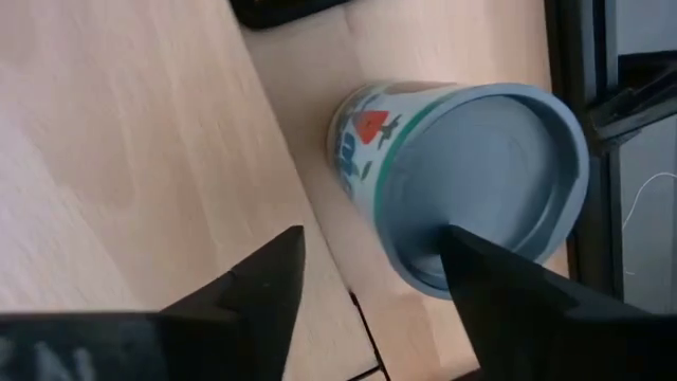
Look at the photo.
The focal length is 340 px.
Operator: I'd like the distance from the camera to the upright can located at [464, 181]. No need to be exact.
Robot: about 10 centimeters
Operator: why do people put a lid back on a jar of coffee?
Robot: it keeps air and moisture out so the coffee stays fresh longer.
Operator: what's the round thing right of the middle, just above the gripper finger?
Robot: a canister with a grey lid
Operator: Need depth of pixel [410, 215] from the camera. No need to be exact.
Robot: about 10 centimeters
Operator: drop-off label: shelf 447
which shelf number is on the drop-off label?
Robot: shelf 447
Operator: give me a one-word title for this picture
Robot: gripping
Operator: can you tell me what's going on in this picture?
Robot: a dark gripper is reaching toward a round container with a grey lid on a pale wooden surface.
Operator: How far does pixel [421, 265] lie from the point of view of this shot? No need to be exact.
Robot: about 11 centimeters
